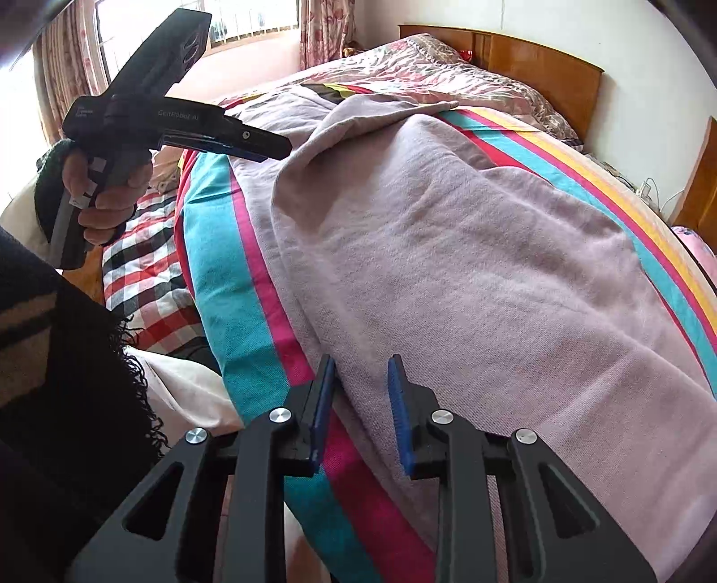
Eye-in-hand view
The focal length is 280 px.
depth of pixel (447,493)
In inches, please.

2.0 in

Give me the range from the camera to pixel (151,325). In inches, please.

15.4 in

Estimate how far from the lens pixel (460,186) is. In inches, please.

7.6 in

